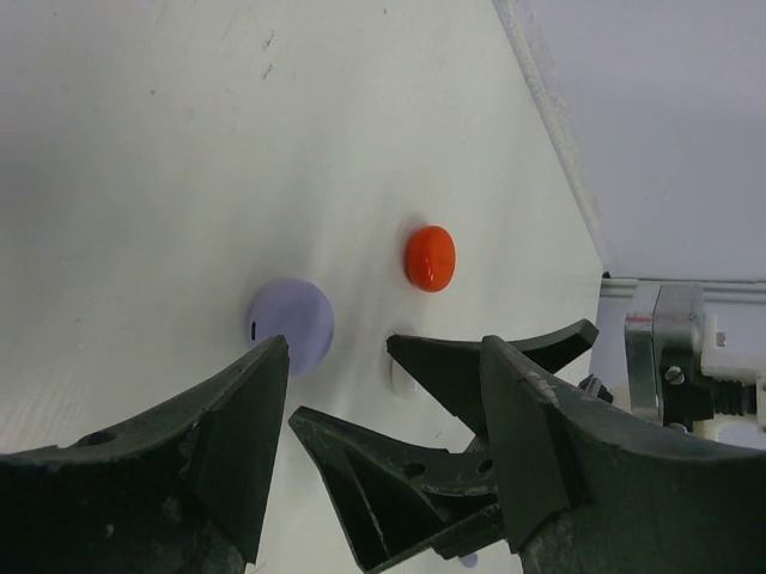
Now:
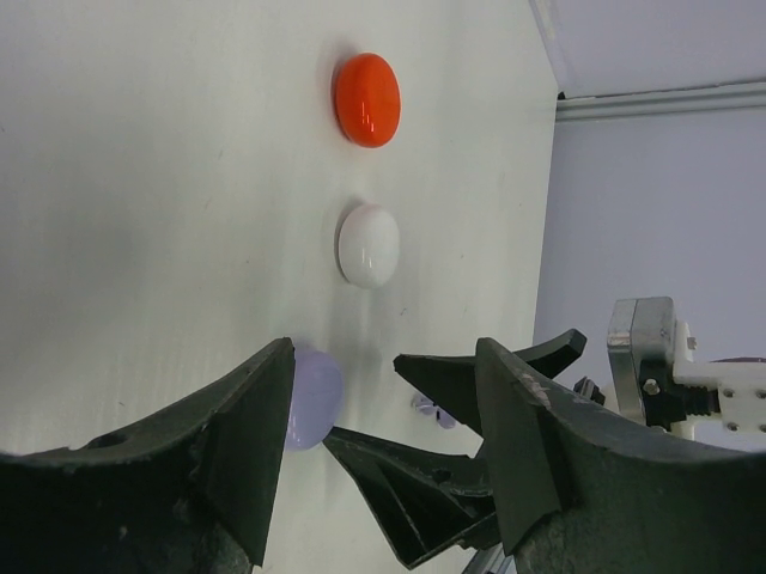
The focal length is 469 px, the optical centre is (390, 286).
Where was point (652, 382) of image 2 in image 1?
moved
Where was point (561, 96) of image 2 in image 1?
[606, 275]
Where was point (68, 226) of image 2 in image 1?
[230, 308]
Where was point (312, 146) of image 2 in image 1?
[385, 284]
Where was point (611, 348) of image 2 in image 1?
moved
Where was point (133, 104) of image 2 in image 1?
[282, 241]
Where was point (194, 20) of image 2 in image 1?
[327, 197]
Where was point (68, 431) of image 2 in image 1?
hidden
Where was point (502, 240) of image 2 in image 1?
hidden
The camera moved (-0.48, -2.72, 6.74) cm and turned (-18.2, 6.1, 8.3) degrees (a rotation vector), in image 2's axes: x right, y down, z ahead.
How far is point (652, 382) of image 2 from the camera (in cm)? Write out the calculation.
Same point in image 1: it moved, so can't triangulate
Depth ~ 17.2 cm
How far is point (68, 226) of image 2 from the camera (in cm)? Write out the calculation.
Same point in image 1: (230, 308)
Lens distortion: small
Without the rotation = (230, 308) rotated by (18.2, -6.1, -8.3) degrees = (160, 183)
Shift in x = 160 - 68 = 92 px
Pixels from centre = 160 - 390 = -230 px
Depth = (focal length * move right - pixels from centre * move ahead) / shift = (469 * (-0.48) - (-230) * 6.74) / 92 = (-225.12 - (-1550.2)) / 92 = 1325.08 / 92 = 14.4 cm
